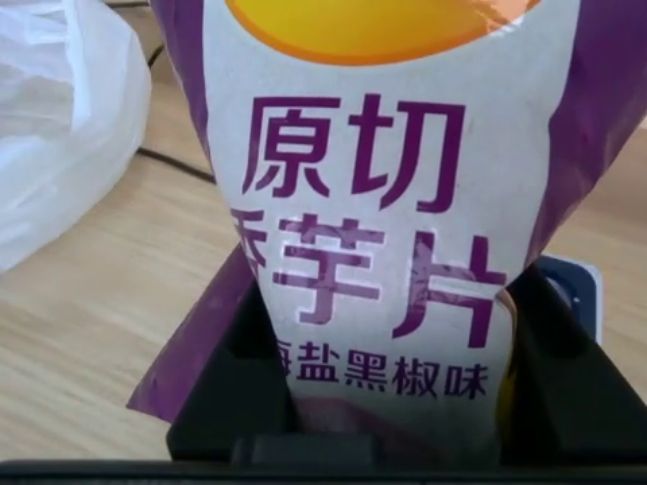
[request] How far off is the point at (x=623, y=301) from whoever took this picture? Answer in millimetres. Reply in plain English.
[reply] The image puts the point at (x=623, y=301) at a depth of 282 millimeters.
[request] Along the viewing direction, how far away is the chip bag @ (x=390, y=202)? Answer in millimetres. Reply in plain English.
[reply] The z-distance from the camera to the chip bag @ (x=390, y=202) is 66 millimeters.
[request] Along the viewing direction, how far away is the point at (x=471, y=262)? Answer in millimetres. Reply in plain English.
[reply] The distance between the lens and the point at (x=471, y=262) is 65 millimeters.
[request] Looking at this photo, is the point at (x=112, y=394) or the point at (x=306, y=293) farther from where the picture was taken? Reply in plain English.
[reply] Between the point at (x=112, y=394) and the point at (x=306, y=293), the greater distance from the camera belongs to the point at (x=112, y=394).
[request] How far off is the point at (x=303, y=84) from whoever took this picture? Answer in millimetres. Reply in plain English.
[reply] The distance between the camera and the point at (x=303, y=84) comes out to 67 millimeters.
